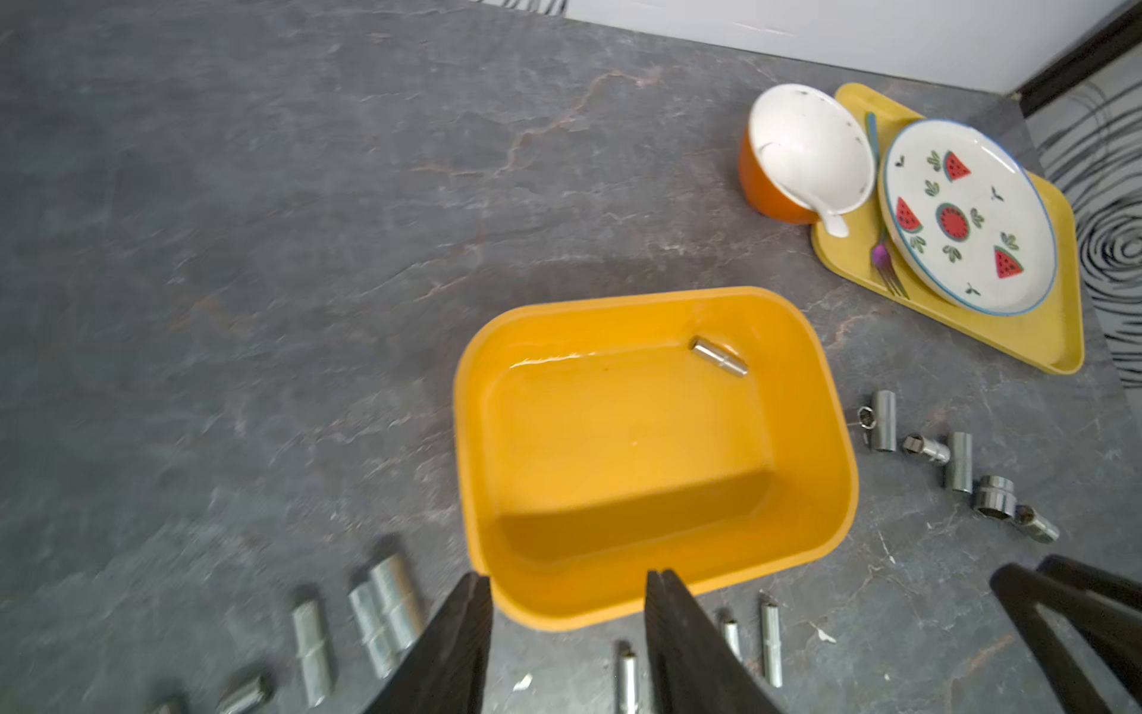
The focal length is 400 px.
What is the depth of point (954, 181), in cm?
42.5
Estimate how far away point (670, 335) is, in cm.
31.4
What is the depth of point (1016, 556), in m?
0.34
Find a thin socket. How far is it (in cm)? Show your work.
Location: (703, 348)
Opposite edges: (691, 340), (747, 372)
Size in the image = √((747 - 691)² + (372 - 340)²) = 64 px
Real size ≈ 5.1 cm
Depth = focal length × real size / size in the image = 400 × 5.1 / 64 = 31.9 cm
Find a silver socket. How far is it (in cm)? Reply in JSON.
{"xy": [993, 501], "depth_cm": 33.2}
